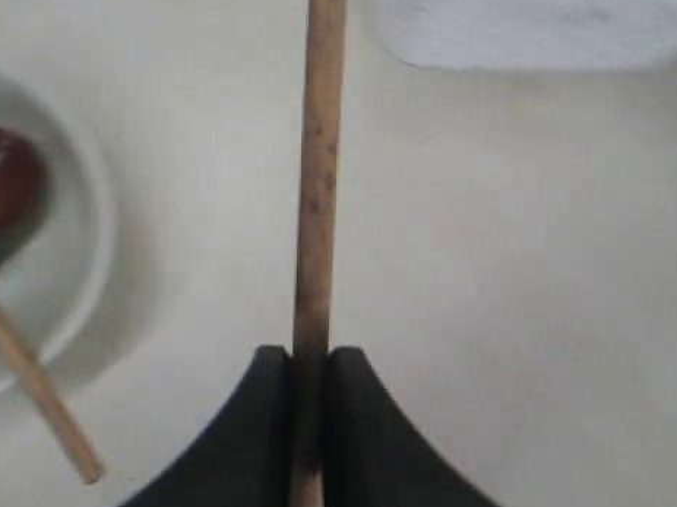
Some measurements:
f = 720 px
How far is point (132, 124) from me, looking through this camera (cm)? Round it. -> 30
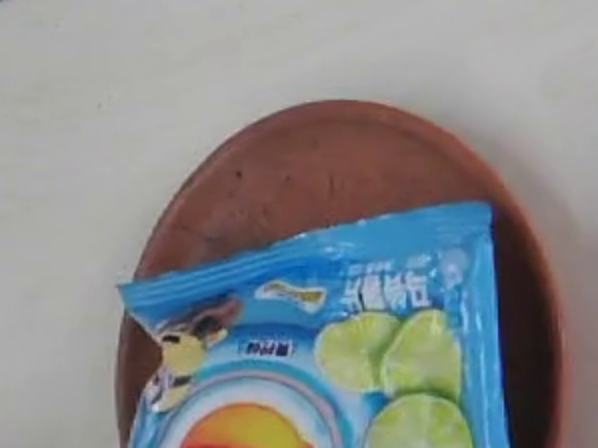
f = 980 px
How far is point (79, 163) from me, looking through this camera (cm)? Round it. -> 36
